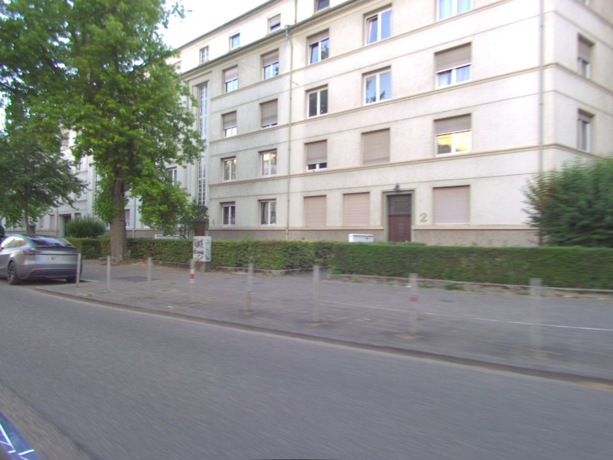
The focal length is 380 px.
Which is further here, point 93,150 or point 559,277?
point 93,150

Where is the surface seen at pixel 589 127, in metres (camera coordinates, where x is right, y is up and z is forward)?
(12.13, 4.27, 16.63)

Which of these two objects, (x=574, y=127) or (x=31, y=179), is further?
(x=31, y=179)

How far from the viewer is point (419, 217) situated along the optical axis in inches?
694

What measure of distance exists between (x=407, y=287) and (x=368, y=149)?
1064 cm

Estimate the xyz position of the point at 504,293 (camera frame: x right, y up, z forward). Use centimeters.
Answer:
(487, -150, 953)

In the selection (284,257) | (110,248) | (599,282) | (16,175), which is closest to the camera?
(599,282)

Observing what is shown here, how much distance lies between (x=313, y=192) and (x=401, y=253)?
1102 centimetres

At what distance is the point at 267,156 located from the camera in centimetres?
2442

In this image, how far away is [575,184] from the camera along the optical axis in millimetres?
10744

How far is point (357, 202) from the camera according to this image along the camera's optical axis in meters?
19.8

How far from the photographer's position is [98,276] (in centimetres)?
1458

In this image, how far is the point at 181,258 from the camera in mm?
16755

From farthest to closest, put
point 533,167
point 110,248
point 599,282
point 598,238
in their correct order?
1. point 110,248
2. point 533,167
3. point 598,238
4. point 599,282

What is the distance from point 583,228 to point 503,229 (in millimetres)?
4956

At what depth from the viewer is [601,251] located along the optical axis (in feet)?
29.6

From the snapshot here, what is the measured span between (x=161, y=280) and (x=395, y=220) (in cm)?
1111

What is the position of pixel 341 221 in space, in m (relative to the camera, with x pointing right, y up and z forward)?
(1.85, 0.42, 20.17)

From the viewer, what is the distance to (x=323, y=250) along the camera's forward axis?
15435 mm

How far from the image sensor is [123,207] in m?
18.3

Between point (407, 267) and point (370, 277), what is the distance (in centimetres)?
107

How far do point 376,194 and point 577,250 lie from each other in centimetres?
1047

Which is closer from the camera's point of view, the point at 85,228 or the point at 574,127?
the point at 574,127
